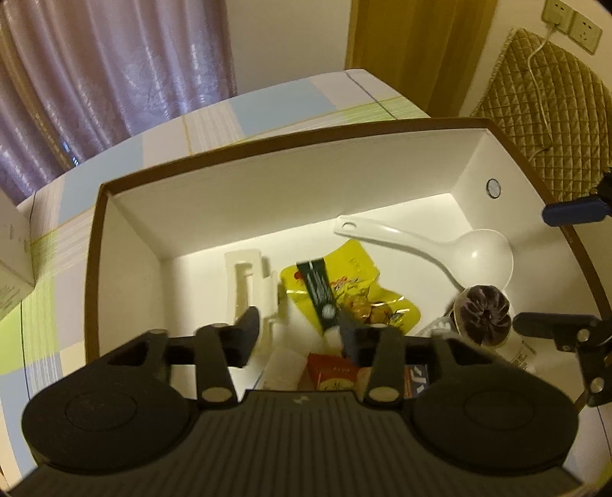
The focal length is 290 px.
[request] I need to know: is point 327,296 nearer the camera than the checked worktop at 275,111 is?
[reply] Yes.
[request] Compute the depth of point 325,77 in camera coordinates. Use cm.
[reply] Roughly 44.6 centimetres.
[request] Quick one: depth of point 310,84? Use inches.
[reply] Roughly 17.0 inches.
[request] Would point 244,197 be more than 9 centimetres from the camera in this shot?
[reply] Yes.
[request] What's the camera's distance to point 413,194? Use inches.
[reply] Roughly 11.4 inches.
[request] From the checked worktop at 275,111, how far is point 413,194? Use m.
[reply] Roughly 0.236 metres.
